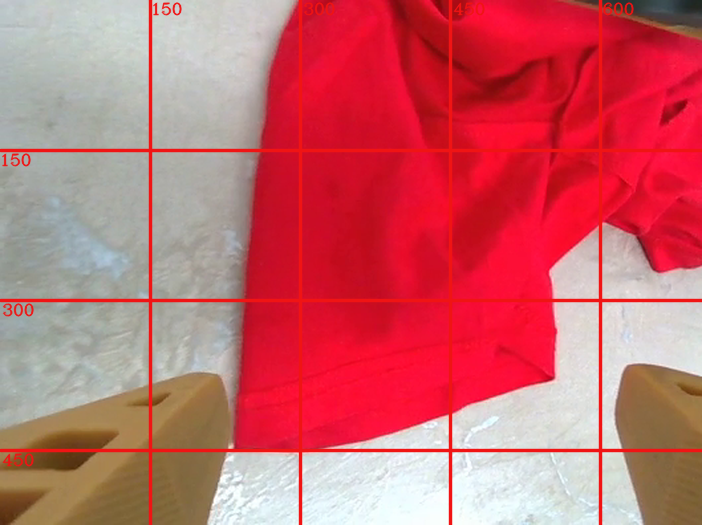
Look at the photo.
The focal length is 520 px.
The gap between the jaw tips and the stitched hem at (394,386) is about 119 mm.
